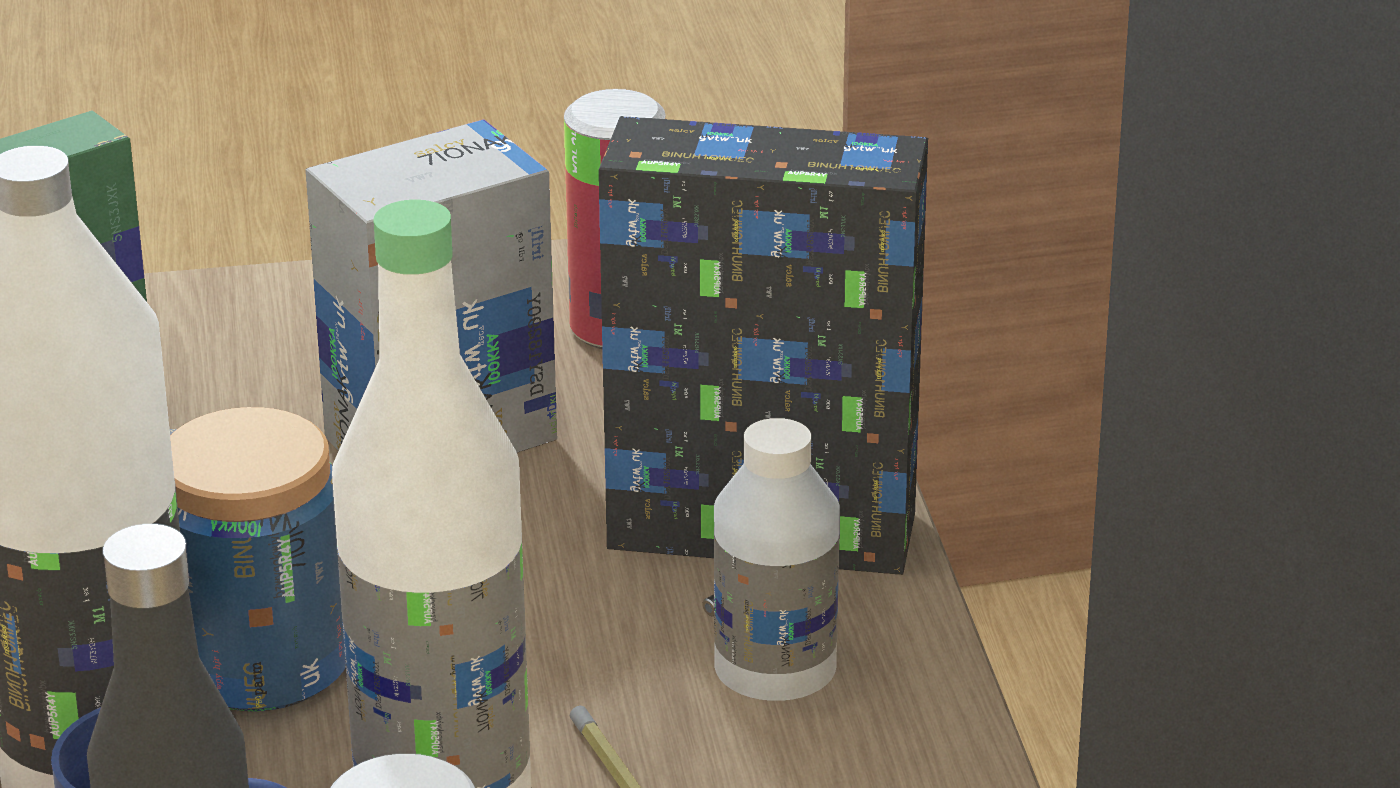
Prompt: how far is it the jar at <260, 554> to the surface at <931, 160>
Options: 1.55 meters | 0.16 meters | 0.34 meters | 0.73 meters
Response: 1.55 meters

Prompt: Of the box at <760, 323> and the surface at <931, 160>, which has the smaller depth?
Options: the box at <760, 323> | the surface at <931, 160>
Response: the box at <760, 323>

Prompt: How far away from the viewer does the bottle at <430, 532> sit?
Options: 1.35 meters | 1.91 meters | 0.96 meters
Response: 1.35 meters

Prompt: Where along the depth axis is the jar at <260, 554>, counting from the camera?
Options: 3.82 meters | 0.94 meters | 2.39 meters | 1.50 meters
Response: 1.50 meters

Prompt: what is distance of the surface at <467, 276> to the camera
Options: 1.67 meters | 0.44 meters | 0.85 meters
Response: 1.67 meters

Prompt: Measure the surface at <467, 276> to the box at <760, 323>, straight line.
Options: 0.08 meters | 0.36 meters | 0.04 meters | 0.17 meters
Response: 0.17 meters

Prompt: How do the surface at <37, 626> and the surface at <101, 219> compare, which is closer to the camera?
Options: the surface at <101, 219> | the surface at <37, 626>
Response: the surface at <37, 626>

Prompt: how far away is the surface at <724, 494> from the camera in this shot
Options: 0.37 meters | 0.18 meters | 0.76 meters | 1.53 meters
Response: 1.53 meters

